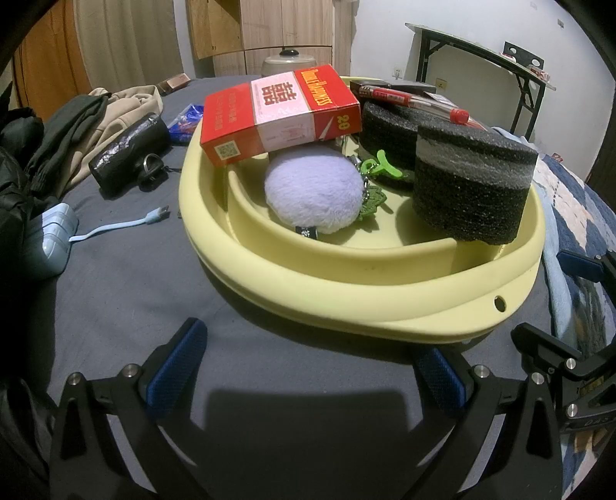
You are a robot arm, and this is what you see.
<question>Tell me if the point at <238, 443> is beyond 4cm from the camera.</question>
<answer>Yes.</answer>
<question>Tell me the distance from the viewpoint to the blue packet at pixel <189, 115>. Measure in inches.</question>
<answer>8.1in, roughly.</answer>
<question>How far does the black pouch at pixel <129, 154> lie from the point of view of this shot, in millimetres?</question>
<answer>Estimated at 156mm.</answer>
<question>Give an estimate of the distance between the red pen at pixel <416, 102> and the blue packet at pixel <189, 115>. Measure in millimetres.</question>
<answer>Around 224mm, point to point.</answer>
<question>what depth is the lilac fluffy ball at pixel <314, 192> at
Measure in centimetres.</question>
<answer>About 11.9cm from the camera.</answer>
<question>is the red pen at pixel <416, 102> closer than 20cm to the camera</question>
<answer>Yes.</answer>
